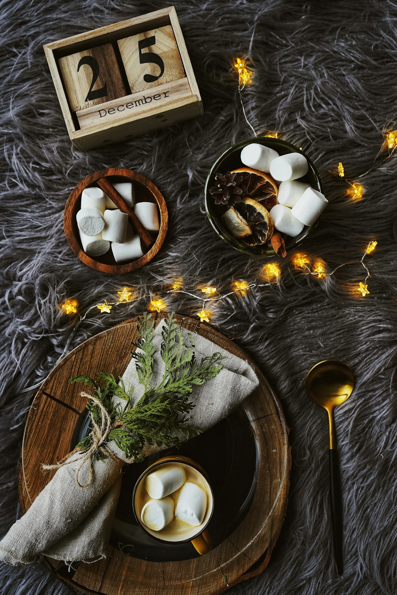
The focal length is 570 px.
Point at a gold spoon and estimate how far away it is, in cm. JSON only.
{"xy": [329, 397], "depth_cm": 58.0}
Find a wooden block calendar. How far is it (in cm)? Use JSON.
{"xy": [124, 79], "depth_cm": 56.1}
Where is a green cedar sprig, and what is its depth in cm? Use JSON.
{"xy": [155, 399], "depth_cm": 50.9}
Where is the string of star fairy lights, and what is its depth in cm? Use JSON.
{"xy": [214, 294], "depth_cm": 58.2}
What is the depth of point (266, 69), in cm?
59.0
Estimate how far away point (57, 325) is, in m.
0.581
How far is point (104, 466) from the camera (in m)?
0.522
